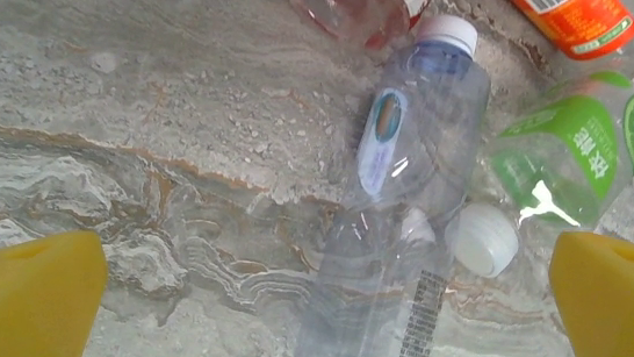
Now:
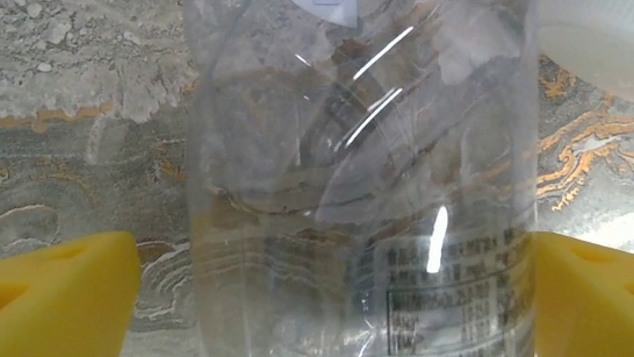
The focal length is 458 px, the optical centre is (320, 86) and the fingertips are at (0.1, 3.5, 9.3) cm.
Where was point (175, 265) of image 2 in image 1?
[264, 279]
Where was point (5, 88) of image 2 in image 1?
[225, 161]
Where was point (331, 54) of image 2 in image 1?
[364, 208]
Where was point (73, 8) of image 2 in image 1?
[271, 141]
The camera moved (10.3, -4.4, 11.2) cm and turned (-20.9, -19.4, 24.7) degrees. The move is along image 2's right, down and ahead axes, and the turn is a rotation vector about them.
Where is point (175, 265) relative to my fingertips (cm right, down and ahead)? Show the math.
Same point in image 1: (264, 279)
Lens distortion: small
With the camera's turn undone = (264, 279) rotated by (20.9, 19.4, -24.7) degrees = (464, 81)
Parallax in x = 464 - 175 = 289 px
Pixels from centre = 464 - 320 = 144 px
Depth = (focal length * move right - pixels from centre * move ahead) / parallax = (458 * 10.3 - 144 * 11.2) / 289 = (4717.4 - 1612.8) / 289 = 3104.6 / 289 = 10.7 cm
Right of the camera = (x - centre x) * depth / focal length = (175 - 320) * 10.7 / 458 = -3.4 cm
Down from the camera = (y - centre y) * depth / focal length = (265 - 86) * 10.7 / 458 = 4.2 cm
From the fingertips = (right, down, depth) - fingertips = (-3.4, 4.2, 10.7) - (0.1, 3.5, 9.3) = (-3.5, 0.7, 1.4) cm
Would closing now pinch that exact spot? maybe
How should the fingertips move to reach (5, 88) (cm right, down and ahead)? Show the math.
Same point in image 1: (225, 161)
Lens distortion: small
With the camera's turn undone = (225, 161) rotated by (20.9, 19.4, -24.7) degrees = (382, -5)
Parallax in x = 382 - 5 = 377 px
Pixels from centre = 382 - 320 = 62 px
Depth = (focal length * move right - pixels from centre * move ahead) / parallax = (458 * 10.3 - 62 * 11.2) / 377 = (4717.4 - 694.4) / 377 = 4023 / 377 = 10.7 cm
Right of the camera ≈ -7.5 cm
Down from the camera ≈ 0.1 cm
From the fingertips = (right, down, depth) - fingertips = (-7.5, 0.1, 10.7) - (0.1, 3.5, 9.3) = (-7.6, -3.4, 1.4) cm
Would closing now pinch that exact spot? no
